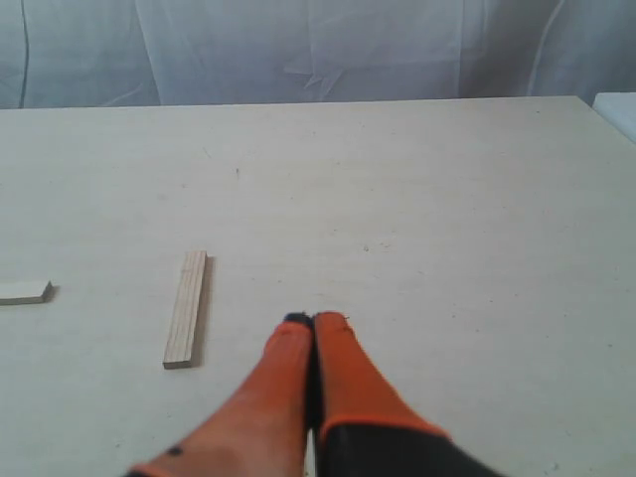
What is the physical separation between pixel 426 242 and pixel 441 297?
0.07 m

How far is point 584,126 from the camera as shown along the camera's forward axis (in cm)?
59.4

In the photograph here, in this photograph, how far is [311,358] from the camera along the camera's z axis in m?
0.10

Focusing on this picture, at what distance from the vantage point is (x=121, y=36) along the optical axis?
74.9 centimetres

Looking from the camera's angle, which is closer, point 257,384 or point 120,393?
point 257,384

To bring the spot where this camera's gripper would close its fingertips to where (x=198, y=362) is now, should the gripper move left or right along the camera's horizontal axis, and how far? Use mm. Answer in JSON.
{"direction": "left", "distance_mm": 78}

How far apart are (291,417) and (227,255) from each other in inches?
13.74

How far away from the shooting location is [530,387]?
0.31m

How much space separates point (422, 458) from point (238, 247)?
0.37 m

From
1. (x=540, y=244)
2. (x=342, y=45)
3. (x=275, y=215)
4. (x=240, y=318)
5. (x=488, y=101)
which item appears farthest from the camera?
(x=342, y=45)

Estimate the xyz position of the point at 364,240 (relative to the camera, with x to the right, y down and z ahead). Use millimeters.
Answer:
(41, 19, 426)

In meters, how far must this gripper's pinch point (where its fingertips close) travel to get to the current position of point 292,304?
0.25

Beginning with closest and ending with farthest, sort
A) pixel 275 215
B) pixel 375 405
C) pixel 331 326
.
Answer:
pixel 375 405, pixel 331 326, pixel 275 215

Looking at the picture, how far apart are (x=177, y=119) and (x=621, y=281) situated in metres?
0.52

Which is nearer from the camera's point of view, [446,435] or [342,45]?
[446,435]

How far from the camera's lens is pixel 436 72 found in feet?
2.52

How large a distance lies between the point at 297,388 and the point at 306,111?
59.1 cm

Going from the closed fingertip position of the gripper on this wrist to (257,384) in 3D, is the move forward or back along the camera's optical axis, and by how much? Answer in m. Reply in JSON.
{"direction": "back", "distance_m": 0.037}

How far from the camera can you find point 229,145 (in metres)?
0.57

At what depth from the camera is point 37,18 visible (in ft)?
2.42

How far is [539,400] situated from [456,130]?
0.37 meters

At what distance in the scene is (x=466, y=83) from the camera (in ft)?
2.55

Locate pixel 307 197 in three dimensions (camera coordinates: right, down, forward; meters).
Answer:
(-0.009, -0.021, 0.485)

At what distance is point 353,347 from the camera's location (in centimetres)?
9.7

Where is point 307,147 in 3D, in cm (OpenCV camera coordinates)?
(-1.1, -8.3, 56.9)

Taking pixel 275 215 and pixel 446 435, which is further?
pixel 275 215

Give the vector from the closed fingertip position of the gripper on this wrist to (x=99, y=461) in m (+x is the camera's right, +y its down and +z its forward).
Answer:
(-0.120, 0.103, 0.154)
